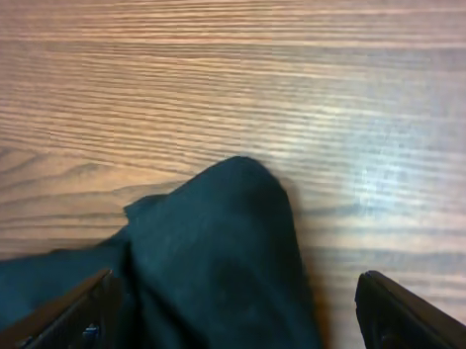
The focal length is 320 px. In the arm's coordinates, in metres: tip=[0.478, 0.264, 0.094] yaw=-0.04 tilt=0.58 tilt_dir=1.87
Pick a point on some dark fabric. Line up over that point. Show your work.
Dark fabric: pixel (228, 263)
Going straight down, the gripper lands at: (270, 250)
Gap right in the image ≈ -0.023 m
Gap up in the image ≈ -0.007 m
Image right, in the arm's axes = (cos(yaw), sin(yaw)) = (cos(-0.04), sin(-0.04)) = (0.999, -0.040)
Image up, in the arm's axes = (-sin(yaw), cos(yaw)) = (0.040, 0.999)
Move = gap right * image right + gap up * image up = -0.023 * (0.999, -0.040) + (-0.007) * (0.040, 0.999) = (-0.023, -0.006) m
New position = tip + move = (0.478, 0.264) + (-0.023, -0.006) = (0.455, 0.258) m
Length of the move = sqrt((-0.023)^2 + (-0.006)^2) = 0.024 m
Already lined up (within 0.02 m)? 0.024 >= 0.02, so no
